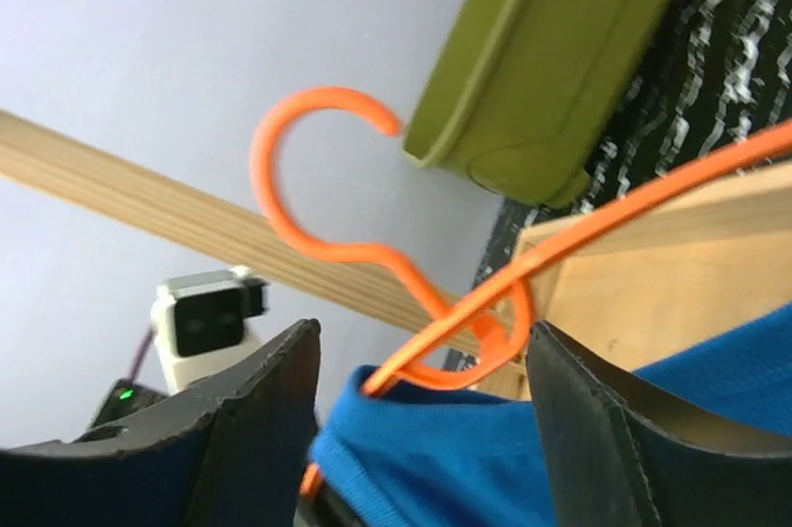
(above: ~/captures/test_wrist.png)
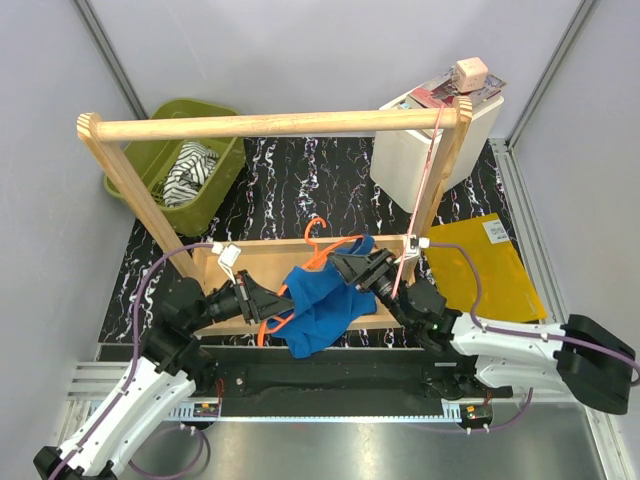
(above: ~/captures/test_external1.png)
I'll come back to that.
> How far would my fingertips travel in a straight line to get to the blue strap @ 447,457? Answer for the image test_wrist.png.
7.2 centimeters
